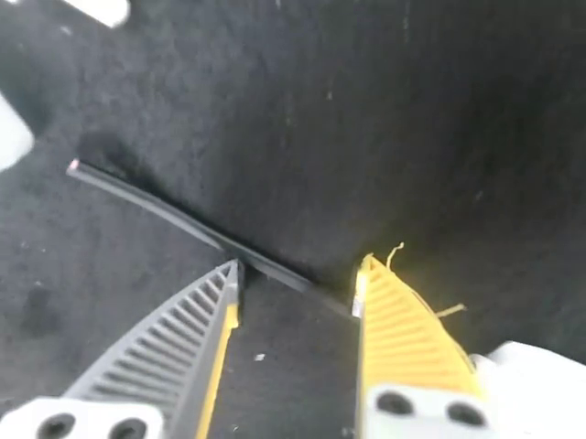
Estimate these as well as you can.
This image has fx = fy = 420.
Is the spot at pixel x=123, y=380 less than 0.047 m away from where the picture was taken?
No.
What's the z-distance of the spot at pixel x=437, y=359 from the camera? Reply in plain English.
Seen from the camera, the spot at pixel x=437, y=359 lies at a depth of 0.086 m.
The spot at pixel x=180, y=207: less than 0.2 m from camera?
Yes.
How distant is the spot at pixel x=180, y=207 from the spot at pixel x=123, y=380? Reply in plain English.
The vector from the spot at pixel x=123, y=380 to the spot at pixel x=180, y=207 has a length of 0.050 m.
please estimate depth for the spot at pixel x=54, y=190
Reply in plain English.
The distance from the camera to the spot at pixel x=54, y=190 comes out to 0.114 m.
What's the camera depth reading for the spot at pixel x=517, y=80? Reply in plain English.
The distance from the camera to the spot at pixel x=517, y=80 comes out to 0.099 m.
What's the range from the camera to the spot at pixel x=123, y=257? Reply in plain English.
From the lens, the spot at pixel x=123, y=257 is about 0.127 m away.
